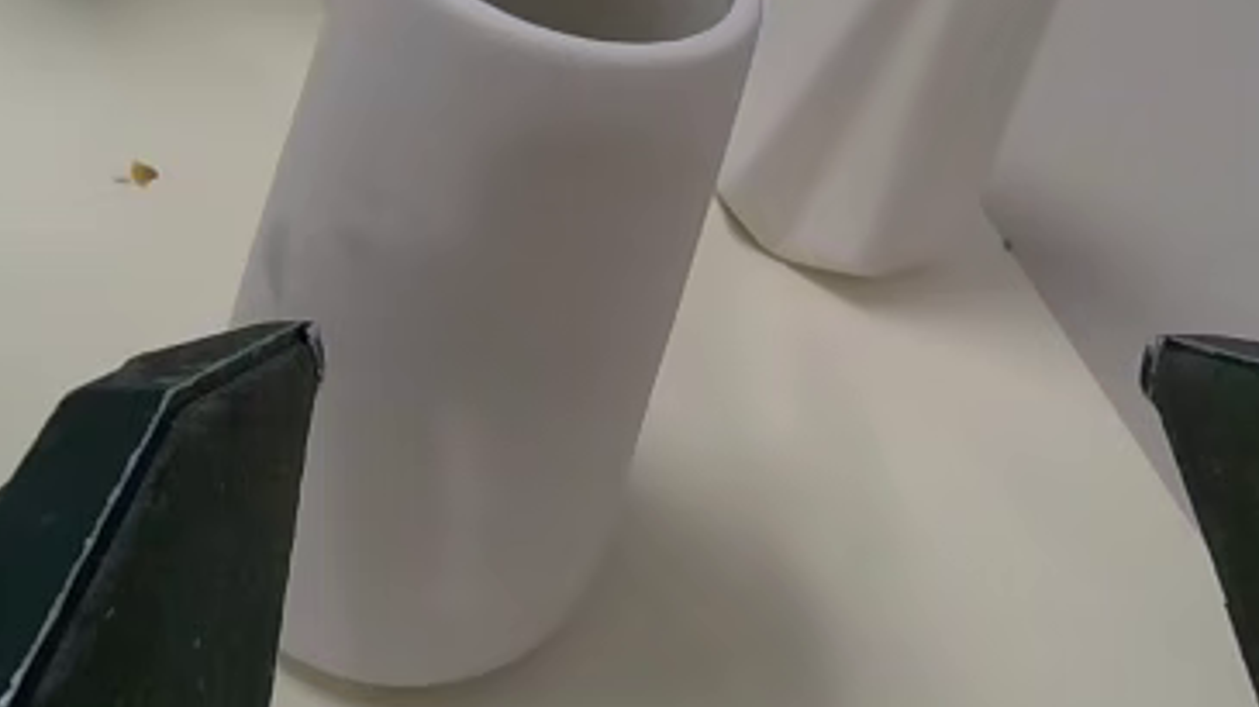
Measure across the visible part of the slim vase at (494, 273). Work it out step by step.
Real size ≈ 6.6 cm
Opposite edges: (267, 208), (671, 325)
Size in pixels = √((671 − 267)² + (325 − 208)²) = 421 px
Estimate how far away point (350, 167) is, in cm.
19.3
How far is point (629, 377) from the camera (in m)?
0.22
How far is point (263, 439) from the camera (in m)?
0.09
